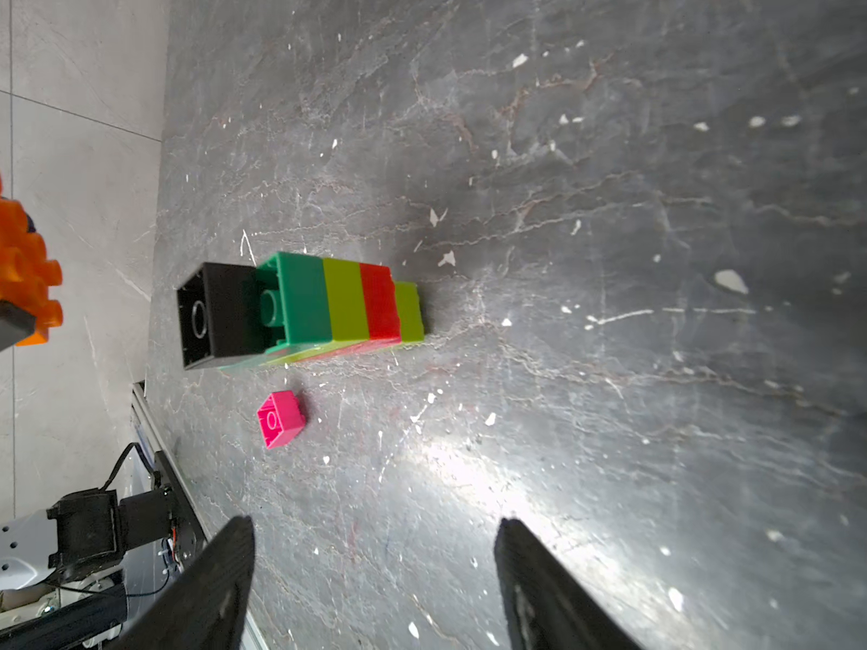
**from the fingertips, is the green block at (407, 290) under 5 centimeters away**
no

